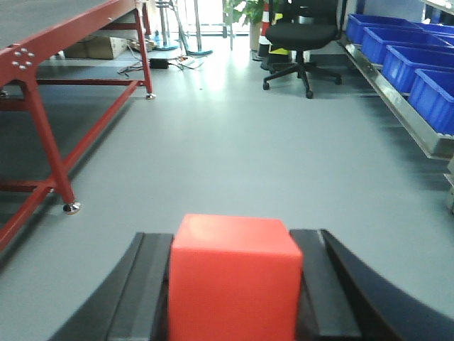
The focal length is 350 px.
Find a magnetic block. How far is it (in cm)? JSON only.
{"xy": [237, 266], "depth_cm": 8.7}
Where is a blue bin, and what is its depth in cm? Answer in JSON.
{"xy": [430, 97], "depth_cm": 151.9}
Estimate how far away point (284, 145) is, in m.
2.093
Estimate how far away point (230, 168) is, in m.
1.918
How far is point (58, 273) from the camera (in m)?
1.371
